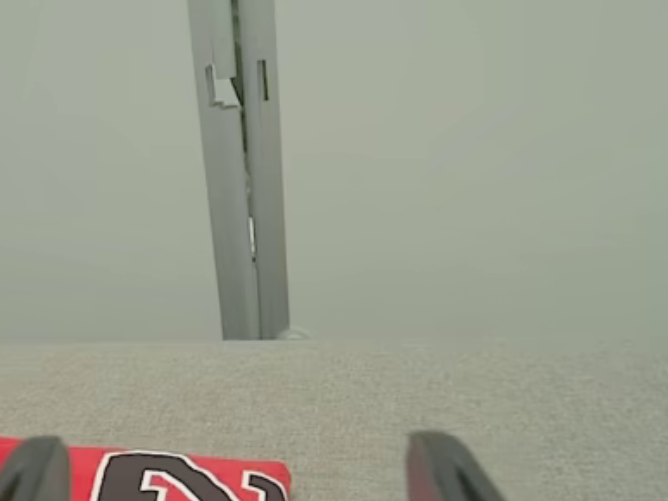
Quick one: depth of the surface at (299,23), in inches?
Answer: It's roughly 31.2 inches from the lens.
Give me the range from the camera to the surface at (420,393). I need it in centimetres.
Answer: Depth: 44.8 centimetres.
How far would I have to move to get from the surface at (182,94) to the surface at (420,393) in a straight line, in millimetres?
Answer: My estimate is 454 millimetres.
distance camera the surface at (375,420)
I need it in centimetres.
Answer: The surface at (375,420) sits about 41.9 centimetres away.
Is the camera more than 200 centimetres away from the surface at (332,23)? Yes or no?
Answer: No
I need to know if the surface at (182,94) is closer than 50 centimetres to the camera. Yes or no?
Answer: No
